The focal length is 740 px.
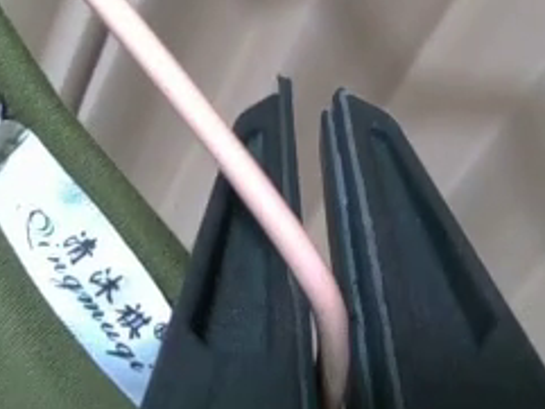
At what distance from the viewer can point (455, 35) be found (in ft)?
2.037

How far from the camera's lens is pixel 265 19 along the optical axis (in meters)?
0.687

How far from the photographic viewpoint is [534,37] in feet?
1.956

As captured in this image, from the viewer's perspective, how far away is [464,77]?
63.3 centimetres

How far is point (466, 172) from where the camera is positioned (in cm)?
67.2

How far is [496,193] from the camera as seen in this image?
26.31 inches

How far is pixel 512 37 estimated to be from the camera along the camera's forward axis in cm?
60.3

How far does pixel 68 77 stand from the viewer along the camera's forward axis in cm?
80.7

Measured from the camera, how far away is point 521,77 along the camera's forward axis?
24.16 inches
